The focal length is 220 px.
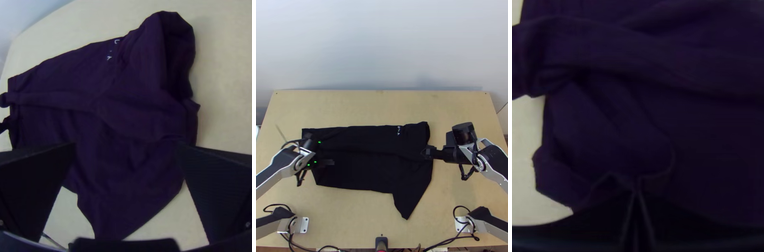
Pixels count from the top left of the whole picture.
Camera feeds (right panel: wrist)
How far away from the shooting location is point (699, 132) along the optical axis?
0.151 m

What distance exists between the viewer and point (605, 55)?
13.0cm

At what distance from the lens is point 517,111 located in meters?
0.164

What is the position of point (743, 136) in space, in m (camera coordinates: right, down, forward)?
(0.081, 0.007, 0.151)

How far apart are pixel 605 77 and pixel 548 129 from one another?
58 millimetres

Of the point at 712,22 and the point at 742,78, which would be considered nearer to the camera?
the point at 742,78

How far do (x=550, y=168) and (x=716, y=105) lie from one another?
127 millimetres

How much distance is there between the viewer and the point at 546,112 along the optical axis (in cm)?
16.1

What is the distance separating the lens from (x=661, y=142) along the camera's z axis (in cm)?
14.7

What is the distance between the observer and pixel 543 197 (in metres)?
0.151

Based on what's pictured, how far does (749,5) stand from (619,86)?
151 mm

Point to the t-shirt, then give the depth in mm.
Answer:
(738, 136), 151 mm

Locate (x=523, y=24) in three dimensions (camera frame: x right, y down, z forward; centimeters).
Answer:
(-7.3, -6.6, 11.3)

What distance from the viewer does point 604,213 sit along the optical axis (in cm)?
6.8

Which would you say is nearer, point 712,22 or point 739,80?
point 739,80

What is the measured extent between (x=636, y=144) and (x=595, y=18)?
10.8 cm

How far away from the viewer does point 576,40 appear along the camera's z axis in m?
0.126
